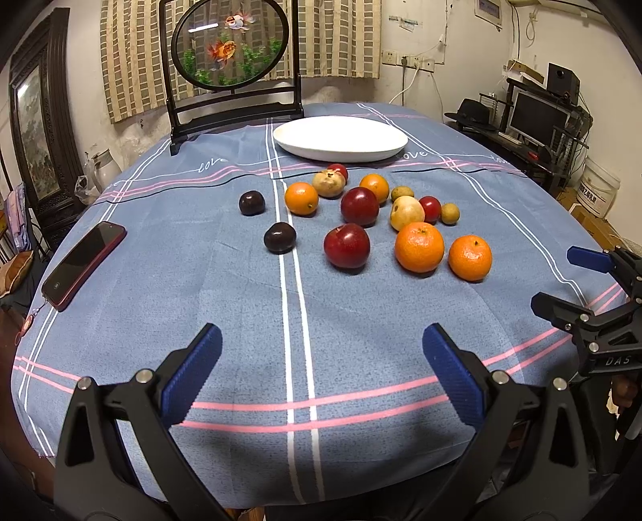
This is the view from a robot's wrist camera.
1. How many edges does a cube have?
A cube has twelve edges.
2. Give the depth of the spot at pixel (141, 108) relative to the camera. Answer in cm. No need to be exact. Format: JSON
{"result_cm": 82}
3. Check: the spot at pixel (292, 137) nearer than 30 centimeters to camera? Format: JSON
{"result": false}
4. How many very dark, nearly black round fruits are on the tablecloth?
There are two very dark round fruits on the tablecloth.
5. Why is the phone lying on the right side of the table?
The phone is actually lying on the left side of the table, not the right.
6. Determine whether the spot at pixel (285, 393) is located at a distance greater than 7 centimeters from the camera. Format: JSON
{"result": true}
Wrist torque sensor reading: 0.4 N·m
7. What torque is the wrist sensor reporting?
The wrist sensor is reporting 0.4 N·m.
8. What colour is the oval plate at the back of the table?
The oval plate is white.
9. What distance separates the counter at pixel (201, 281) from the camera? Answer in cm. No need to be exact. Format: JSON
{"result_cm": 20}
